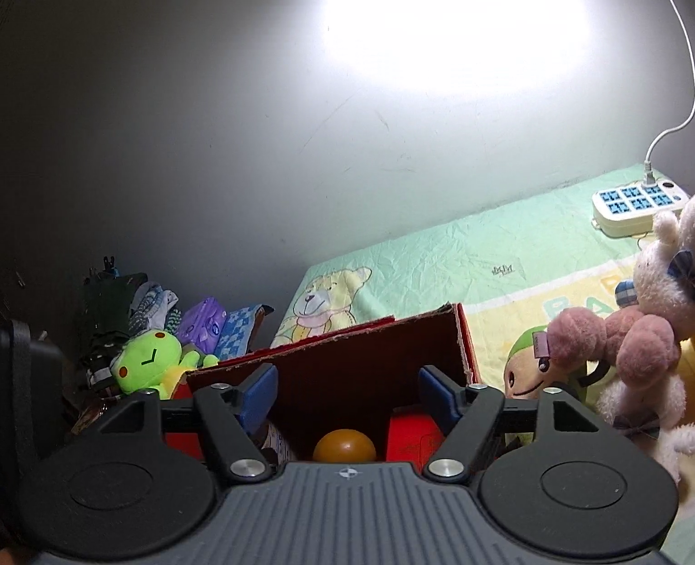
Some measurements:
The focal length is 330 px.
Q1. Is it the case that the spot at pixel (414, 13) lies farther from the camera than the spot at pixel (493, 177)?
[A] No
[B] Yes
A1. [A]

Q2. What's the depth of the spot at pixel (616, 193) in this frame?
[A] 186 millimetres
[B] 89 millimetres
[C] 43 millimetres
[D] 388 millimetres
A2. [D]

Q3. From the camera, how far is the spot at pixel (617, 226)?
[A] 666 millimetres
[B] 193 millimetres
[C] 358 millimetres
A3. [C]

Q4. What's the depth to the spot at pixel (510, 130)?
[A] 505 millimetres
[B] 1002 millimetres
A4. [A]

